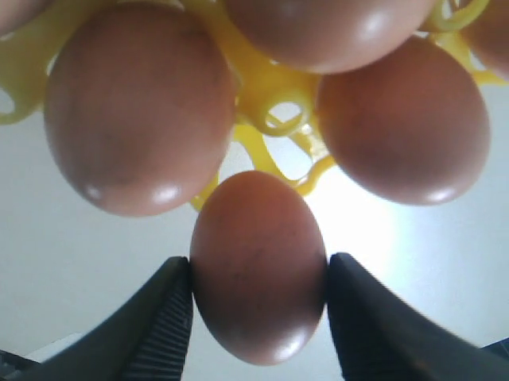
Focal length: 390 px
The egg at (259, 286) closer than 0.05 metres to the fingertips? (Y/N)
Y
